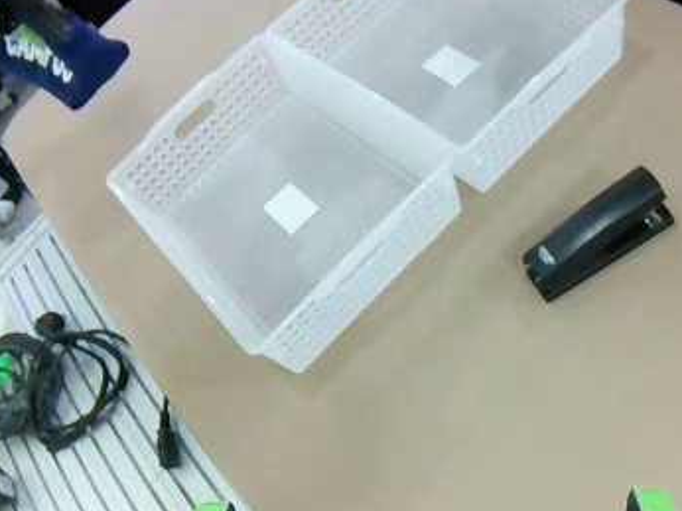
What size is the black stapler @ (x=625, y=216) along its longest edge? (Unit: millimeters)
Along its longest axis, the black stapler @ (x=625, y=216) measures 115 mm.
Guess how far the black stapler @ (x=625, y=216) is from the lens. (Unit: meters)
Seen from the camera, the black stapler @ (x=625, y=216) lies at a depth of 0.493 m.
